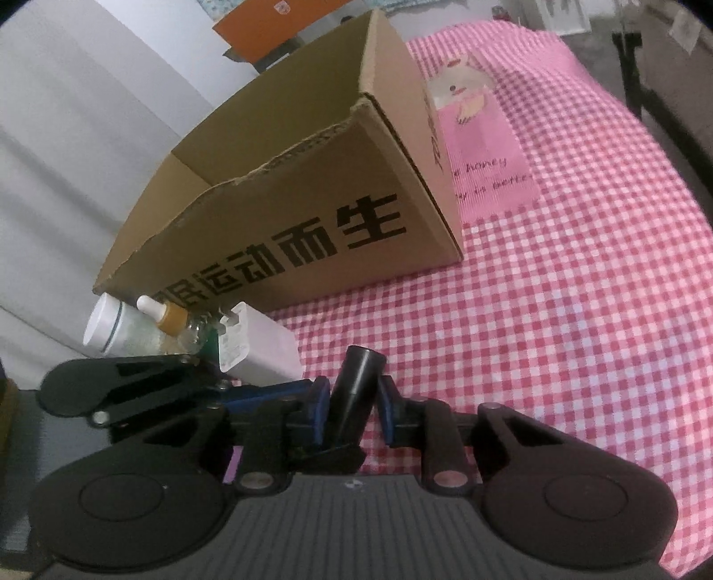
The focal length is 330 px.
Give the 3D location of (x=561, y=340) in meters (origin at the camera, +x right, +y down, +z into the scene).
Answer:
(0.096, 0.017, 0.132)

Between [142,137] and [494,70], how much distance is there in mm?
1406

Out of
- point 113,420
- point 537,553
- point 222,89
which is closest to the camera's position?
point 537,553

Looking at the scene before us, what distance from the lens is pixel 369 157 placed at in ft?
0.404

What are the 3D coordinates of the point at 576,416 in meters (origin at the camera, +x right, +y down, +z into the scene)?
(0.096, 0.048, 0.114)

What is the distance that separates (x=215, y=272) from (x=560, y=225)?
0.211m

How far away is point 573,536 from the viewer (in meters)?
0.035

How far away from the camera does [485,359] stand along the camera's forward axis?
0.150 m

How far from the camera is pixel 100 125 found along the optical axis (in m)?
0.890

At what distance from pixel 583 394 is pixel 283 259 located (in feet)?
0.561

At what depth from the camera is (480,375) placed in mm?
147

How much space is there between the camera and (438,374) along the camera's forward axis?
0.524ft

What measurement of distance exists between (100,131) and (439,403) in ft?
4.887

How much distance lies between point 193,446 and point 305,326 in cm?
16.1

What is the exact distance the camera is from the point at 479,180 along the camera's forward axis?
201mm

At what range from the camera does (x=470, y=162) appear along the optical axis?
21.4cm

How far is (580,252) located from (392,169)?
107mm

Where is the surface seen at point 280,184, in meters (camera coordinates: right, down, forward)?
(-0.032, -0.053, 0.137)

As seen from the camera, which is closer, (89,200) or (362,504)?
(362,504)

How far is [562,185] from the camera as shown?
164 millimetres

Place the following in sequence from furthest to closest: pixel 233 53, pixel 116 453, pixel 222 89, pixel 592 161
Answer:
pixel 222 89 → pixel 233 53 → pixel 592 161 → pixel 116 453

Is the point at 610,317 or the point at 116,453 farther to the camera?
the point at 610,317

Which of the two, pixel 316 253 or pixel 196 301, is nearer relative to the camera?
pixel 316 253
